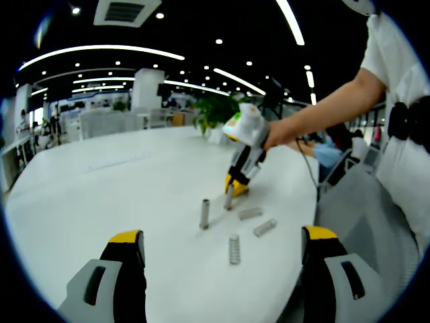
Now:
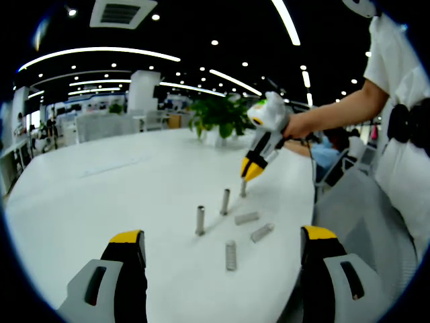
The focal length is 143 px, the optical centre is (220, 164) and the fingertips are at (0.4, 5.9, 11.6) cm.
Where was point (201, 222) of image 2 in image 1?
[205, 216]
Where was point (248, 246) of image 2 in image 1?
[251, 240]
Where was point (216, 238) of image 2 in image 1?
[220, 232]
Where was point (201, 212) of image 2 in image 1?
[206, 206]
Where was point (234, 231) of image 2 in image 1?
[237, 225]
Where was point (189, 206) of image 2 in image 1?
[191, 201]
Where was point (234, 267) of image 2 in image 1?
[238, 260]
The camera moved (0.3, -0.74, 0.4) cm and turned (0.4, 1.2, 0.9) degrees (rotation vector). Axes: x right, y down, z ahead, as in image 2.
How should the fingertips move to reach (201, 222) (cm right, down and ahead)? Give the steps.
Same point in image 1: (205, 216)
Lens distortion: small
Without the rotation = (205, 216) rotated by (-0.4, -1.2, -0.9) degrees = (203, 218)
Parallax in y = 218 − 222 = -4 px, too small to triangulate
Depth by eye ≈ 21.3 cm
Right of the camera ≈ -3.1 cm
Down from the camera ≈ 9.2 cm
From the fingertips = (right, down, depth) − fingertips = (-3.1, 9.2, 21.3) − (0.4, 5.9, 11.6) = (-3.5, 3.3, 9.7) cm
Between the fingers? no
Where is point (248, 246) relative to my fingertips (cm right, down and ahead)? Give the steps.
Same point in image 1: (251, 240)
Lens distortion: too large to triangulate
Depth by eye ≈ 20.8 cm
Right of the camera ≈ 4.7 cm
Down from the camera ≈ 13.8 cm
From the fingertips = (right, down, depth) − fingertips = (4.7, 13.8, 20.8) − (0.4, 5.9, 11.6) = (4.3, 7.9, 9.2) cm
Between the fingers? no
